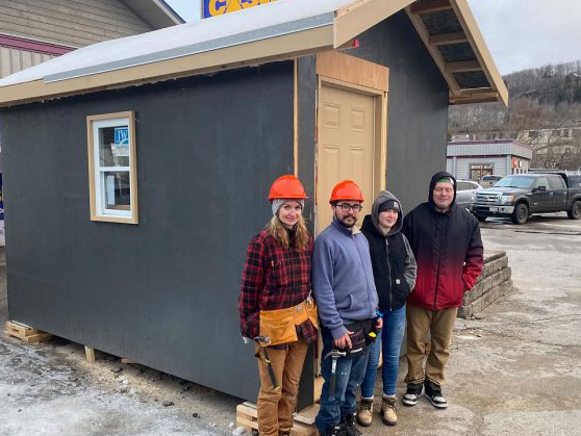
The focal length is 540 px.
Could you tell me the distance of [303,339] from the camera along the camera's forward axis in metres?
3.48

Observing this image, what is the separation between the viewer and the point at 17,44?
12.7 metres

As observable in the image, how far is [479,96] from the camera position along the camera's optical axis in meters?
5.95

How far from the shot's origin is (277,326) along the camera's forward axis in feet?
11.0

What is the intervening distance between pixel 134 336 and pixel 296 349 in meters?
2.17

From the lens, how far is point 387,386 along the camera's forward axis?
421 cm

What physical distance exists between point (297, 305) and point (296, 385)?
0.55 m

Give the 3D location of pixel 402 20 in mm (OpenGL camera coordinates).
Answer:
(1024, 1810, -5017)

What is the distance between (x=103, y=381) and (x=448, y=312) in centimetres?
319

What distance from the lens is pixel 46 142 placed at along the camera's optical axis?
5.75 metres

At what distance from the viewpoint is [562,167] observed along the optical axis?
58583 mm

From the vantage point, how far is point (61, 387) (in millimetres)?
4867

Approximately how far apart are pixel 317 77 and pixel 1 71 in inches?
441

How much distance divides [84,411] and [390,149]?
346 cm

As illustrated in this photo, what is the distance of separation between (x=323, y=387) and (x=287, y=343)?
485mm

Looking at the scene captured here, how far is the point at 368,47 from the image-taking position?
4604 millimetres

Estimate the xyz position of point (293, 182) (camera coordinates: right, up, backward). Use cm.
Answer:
(2, 22, -337)

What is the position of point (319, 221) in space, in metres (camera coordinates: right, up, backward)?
(0.22, -0.02, -4.21)

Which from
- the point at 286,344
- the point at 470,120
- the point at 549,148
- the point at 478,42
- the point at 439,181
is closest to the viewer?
the point at 286,344

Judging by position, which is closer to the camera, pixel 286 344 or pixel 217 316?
pixel 286 344

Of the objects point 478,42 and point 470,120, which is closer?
point 478,42

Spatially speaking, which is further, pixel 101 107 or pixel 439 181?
pixel 101 107

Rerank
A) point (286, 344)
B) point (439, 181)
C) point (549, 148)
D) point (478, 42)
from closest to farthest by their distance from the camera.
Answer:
point (286, 344), point (439, 181), point (478, 42), point (549, 148)
